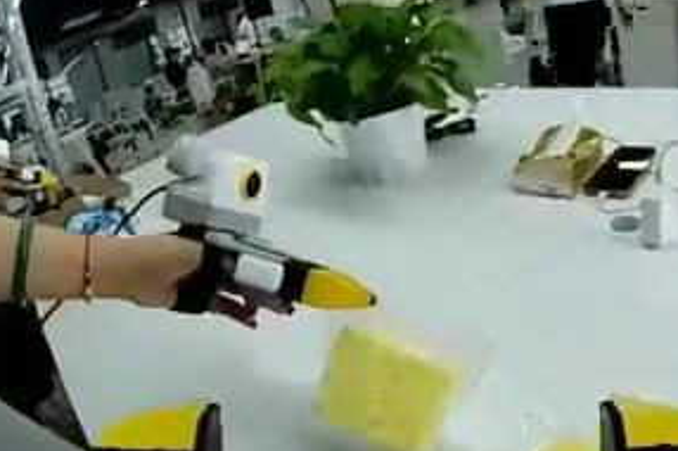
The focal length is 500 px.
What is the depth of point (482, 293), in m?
0.542
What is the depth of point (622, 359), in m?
0.392
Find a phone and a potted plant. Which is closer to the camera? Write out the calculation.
Phone: at (624, 172), depth ~ 68.7 cm
Potted plant: at (371, 67), depth ~ 76.7 cm
Compare the depths: 68.7 < 76.7
Closer: phone
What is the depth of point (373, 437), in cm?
32.3
